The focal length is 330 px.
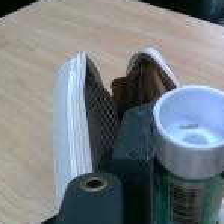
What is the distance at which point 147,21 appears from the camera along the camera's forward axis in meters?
0.48

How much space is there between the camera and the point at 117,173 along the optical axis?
7.6 cm

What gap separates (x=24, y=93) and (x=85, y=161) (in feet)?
0.85

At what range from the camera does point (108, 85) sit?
0.38m

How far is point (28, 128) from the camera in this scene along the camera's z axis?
350mm

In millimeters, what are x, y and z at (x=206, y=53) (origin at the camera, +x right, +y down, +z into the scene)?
(121, -74, 406)

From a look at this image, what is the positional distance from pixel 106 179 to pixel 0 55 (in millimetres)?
426

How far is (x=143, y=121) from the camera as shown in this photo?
0.09 metres

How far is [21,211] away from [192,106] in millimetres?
218

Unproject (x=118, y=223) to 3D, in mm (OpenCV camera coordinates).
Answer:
(1, 20, 60)

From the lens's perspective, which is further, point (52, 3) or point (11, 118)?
point (52, 3)

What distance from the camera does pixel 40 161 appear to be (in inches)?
12.38

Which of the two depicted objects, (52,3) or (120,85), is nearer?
(120,85)

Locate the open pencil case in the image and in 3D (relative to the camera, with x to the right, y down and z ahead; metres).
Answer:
(74,118), at (-0.019, 0.004, 0.184)

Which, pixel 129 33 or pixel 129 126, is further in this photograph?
pixel 129 33

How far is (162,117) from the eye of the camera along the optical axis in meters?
0.10

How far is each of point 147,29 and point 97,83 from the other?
25.1 centimetres

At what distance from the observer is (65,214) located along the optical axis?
0.06m
